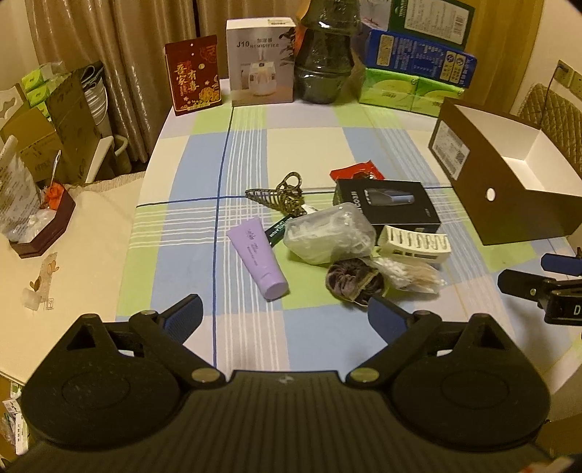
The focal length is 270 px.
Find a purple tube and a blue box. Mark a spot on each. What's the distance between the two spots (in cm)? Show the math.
Purple tube: pixel (249, 240), depth ≈ 30.6 cm
Blue box: pixel (381, 50), depth ≈ 45.0 cm
Gap in the image plane ≈ 45.8 cm
Depth gap = 45.0 - 30.6 = 14.4 cm
Total distance = √(gap in the image plane² + depth gap²) = √(45.8² + 14.4²) = 48.0 cm
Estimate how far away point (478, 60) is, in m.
0.603
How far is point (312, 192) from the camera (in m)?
0.384
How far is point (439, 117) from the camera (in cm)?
41.1
